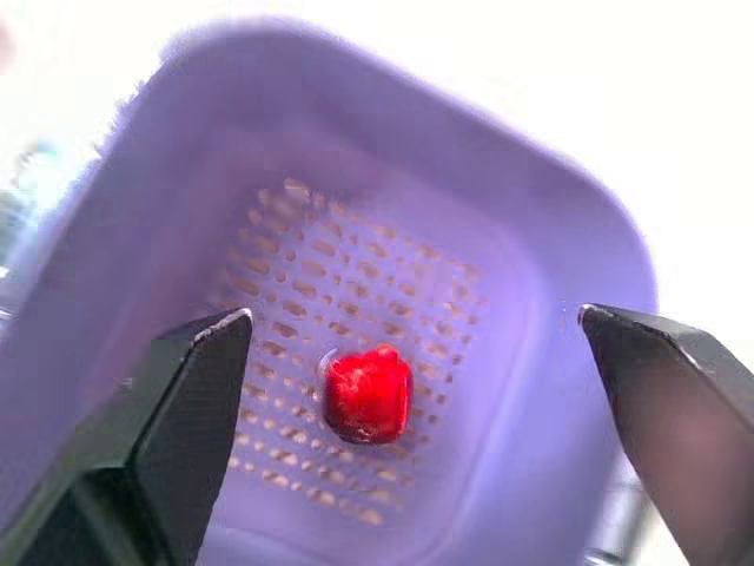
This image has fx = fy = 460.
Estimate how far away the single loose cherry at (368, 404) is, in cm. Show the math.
Physical span ≈ 3.0 cm
Edge pixels: (363, 352), (372, 444)
Span in the image = √((372 − 363)² + (444 − 352)²) = 92 px
Distance = focal length × physical span ÷ span in the image = 460 × 3.0 ÷ 92 = 15.0 cm
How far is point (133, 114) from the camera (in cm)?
9.9
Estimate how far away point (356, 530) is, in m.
0.162
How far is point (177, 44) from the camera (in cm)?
10.1
